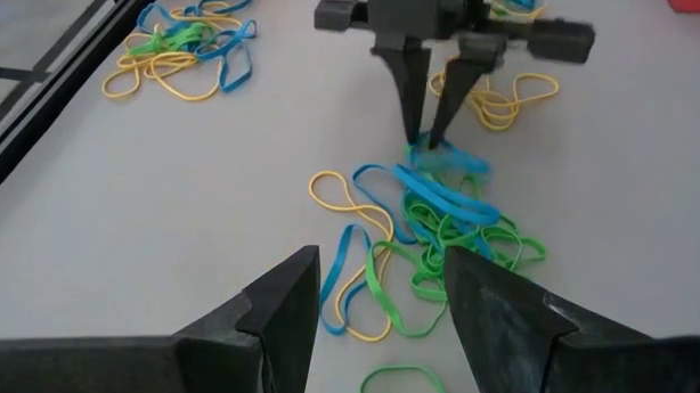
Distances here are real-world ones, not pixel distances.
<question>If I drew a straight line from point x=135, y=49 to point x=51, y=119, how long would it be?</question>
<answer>About 10.0 cm, straight-line.</answer>
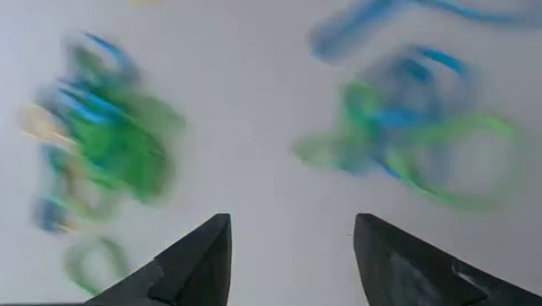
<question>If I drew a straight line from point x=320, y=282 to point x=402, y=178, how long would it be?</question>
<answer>About 8.2 cm, straight-line.</answer>
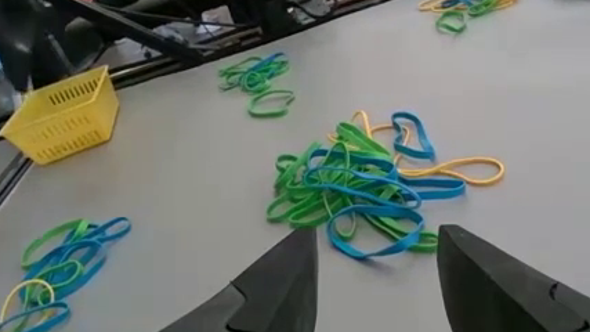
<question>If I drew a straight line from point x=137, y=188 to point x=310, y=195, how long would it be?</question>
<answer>About 20.0 cm, straight-line.</answer>
